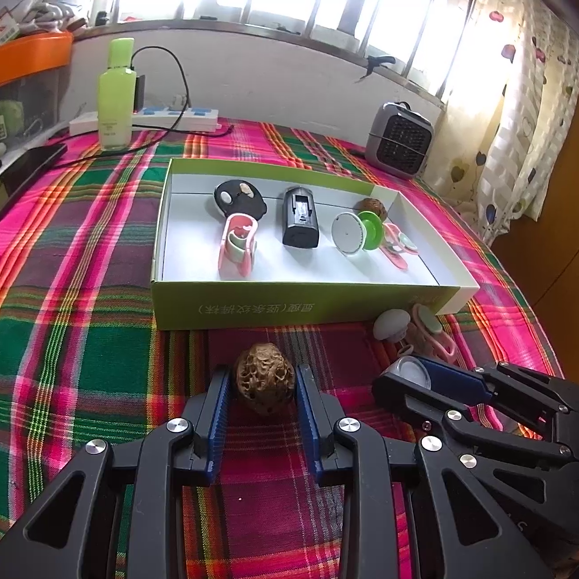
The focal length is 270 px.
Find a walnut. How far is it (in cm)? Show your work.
Position in the image: (264, 377)
Edges: (246, 349), (282, 408)
Size in the image = sqrt((282 - 246)^2 + (408 - 349)^2) = 69 px
Real size: about 2.9 cm
Depth = focal length * real size / size in the image = 270 * 2.9 / 69 = 11.3 cm
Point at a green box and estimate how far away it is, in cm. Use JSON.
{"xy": [307, 307], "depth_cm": 14.2}
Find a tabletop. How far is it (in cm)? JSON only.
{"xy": [39, 338], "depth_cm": 11.5}
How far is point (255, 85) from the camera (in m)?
0.454
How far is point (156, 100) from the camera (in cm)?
43.5
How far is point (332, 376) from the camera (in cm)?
14.2
